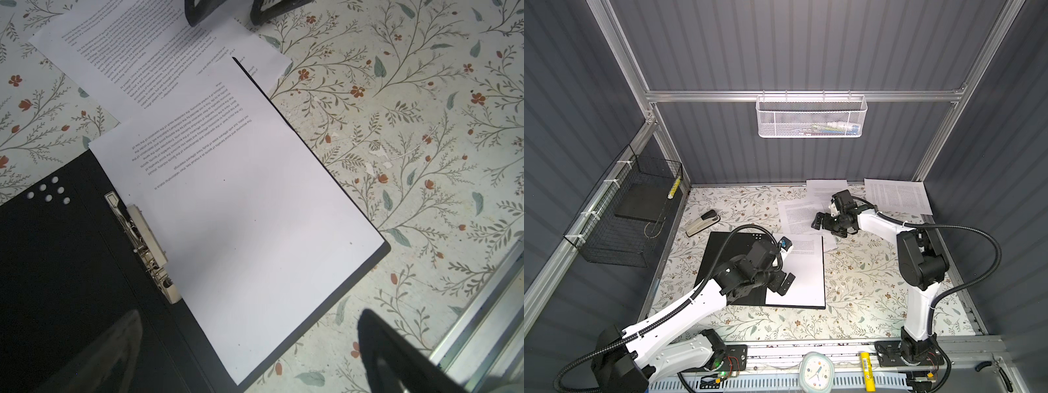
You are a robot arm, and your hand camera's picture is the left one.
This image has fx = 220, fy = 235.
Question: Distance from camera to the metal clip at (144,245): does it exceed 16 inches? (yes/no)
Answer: No.

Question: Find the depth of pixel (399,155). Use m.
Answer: 0.290 meters.

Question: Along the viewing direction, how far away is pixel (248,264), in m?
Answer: 0.242 meters.

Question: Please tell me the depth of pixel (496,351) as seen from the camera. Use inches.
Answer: 9.7 inches.

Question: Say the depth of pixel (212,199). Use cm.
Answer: 25.5 centimeters.

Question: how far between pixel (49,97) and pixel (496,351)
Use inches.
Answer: 23.3 inches.

